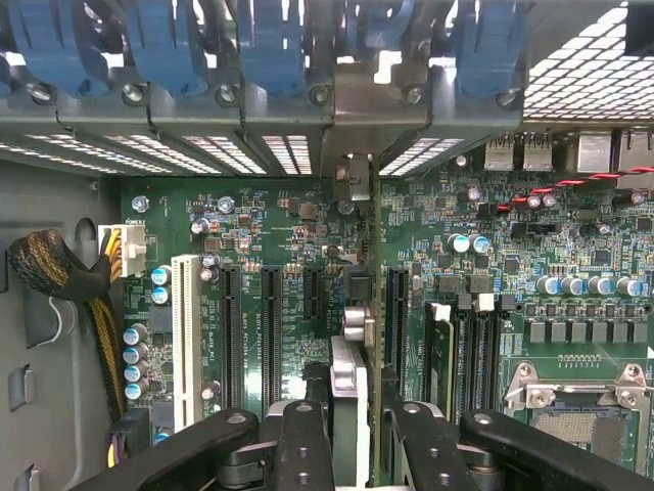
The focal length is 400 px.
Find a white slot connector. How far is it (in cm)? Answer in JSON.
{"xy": [187, 329], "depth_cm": 18.8}
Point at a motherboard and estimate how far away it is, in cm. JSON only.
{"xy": [516, 309], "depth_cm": 20.2}
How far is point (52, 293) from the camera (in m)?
0.134
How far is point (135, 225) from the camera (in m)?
0.188
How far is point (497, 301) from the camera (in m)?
0.193
